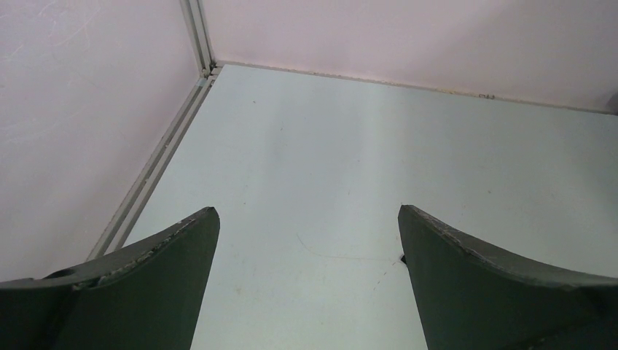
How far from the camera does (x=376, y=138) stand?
0.566 m

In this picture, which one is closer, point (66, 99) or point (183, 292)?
point (183, 292)

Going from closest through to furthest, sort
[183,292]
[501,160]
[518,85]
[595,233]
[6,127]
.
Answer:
[183,292] < [6,127] < [595,233] < [501,160] < [518,85]

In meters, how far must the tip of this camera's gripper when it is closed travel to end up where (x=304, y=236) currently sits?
0.301

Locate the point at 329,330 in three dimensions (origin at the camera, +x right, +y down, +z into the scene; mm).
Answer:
(22, 184, 369)

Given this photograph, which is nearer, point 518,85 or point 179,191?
point 179,191

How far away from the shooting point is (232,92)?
625 millimetres

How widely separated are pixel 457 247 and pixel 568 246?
0.492 m

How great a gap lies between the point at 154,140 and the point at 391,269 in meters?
0.470

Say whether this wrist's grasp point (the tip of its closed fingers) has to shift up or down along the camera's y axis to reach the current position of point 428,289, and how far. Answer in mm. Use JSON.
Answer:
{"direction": "down", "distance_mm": 22}

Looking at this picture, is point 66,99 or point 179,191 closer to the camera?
point 66,99

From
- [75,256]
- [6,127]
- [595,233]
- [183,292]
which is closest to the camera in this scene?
[183,292]

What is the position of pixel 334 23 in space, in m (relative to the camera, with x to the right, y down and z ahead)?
(0.044, -0.294, 0.606)

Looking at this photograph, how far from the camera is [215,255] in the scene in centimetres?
42.0

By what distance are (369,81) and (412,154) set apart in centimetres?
22.6

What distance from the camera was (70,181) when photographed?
0.410m

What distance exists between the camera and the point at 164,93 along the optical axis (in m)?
0.588

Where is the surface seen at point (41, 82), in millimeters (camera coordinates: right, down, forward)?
(-306, -105, 352)

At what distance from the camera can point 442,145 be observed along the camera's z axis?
560 millimetres

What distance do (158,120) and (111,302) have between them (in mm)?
582

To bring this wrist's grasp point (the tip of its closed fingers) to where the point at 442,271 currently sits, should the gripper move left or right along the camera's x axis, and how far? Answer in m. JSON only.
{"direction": "right", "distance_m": 0.044}

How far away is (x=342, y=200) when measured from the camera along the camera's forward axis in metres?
0.481

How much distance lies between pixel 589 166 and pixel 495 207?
0.723 ft

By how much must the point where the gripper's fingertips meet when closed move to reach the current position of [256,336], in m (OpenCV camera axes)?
(-0.062, 0.168, 0.213)

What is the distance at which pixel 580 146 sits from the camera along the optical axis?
57.4 cm

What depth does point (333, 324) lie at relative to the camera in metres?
0.373

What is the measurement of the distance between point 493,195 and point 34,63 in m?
0.636
